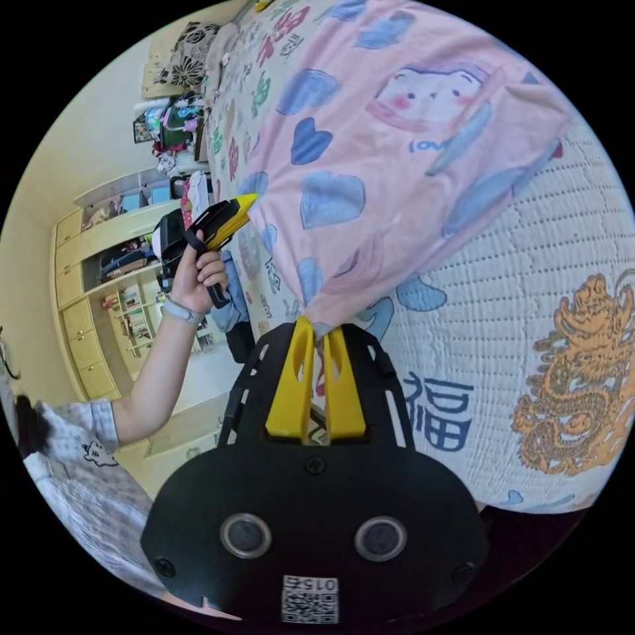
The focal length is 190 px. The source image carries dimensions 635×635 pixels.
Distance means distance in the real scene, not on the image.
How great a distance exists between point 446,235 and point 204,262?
0.300m

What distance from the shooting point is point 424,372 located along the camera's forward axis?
134 millimetres

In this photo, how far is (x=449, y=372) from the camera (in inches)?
4.50

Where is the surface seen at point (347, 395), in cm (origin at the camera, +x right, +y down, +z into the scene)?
(1.1, 2.9, 7.2)

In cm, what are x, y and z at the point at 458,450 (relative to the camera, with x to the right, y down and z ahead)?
(12.2, 11.2, 11.3)

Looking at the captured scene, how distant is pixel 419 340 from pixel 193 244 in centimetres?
30.4

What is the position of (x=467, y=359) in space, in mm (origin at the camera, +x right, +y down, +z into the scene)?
(98, 24, 100)

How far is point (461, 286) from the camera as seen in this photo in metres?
0.092

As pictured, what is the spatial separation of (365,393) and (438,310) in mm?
81

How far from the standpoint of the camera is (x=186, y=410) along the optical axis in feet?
6.993

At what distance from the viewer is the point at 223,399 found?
2.285 m

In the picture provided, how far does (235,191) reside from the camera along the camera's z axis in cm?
37.8

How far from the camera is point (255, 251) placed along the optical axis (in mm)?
366

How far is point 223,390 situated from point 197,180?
2545 mm

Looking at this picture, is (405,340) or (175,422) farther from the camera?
(175,422)

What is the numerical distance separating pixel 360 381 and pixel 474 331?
0.082 metres

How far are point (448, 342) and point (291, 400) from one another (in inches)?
4.29

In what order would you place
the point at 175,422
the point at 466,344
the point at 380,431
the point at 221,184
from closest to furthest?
1. the point at 380,431
2. the point at 466,344
3. the point at 221,184
4. the point at 175,422

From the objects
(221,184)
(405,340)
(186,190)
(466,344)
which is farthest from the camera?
(186,190)

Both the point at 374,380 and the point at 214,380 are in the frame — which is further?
the point at 214,380

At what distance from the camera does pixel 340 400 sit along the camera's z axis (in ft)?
0.231

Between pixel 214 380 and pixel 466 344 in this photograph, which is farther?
pixel 214 380

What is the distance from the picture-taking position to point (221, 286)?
276 mm
